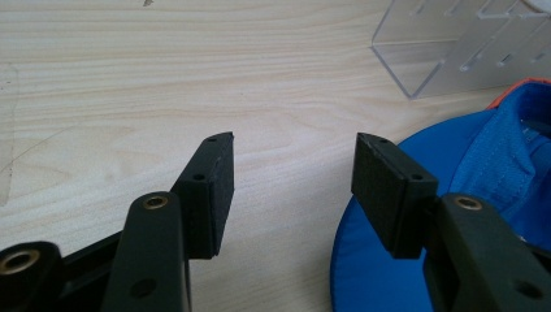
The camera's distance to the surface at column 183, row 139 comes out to 15.5 cm.
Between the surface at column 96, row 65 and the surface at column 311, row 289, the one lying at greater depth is the surface at column 96, row 65.
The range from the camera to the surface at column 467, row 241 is 5.7 cm.
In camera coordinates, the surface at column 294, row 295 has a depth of 12.4 cm.
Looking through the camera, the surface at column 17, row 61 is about 16.1 cm away.
